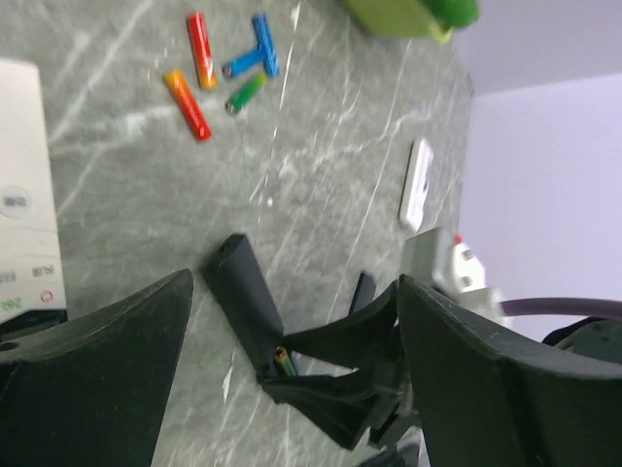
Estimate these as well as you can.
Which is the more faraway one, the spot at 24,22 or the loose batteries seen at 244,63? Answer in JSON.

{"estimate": "loose batteries seen at 244,63"}

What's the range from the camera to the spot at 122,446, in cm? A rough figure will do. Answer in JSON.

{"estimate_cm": 10}

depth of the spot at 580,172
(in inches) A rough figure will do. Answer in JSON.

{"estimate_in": 28}

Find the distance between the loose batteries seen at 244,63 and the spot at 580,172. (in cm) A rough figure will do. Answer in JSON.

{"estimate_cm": 73}

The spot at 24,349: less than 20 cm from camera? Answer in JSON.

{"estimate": true}

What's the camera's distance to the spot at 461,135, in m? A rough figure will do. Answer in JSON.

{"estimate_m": 0.78}

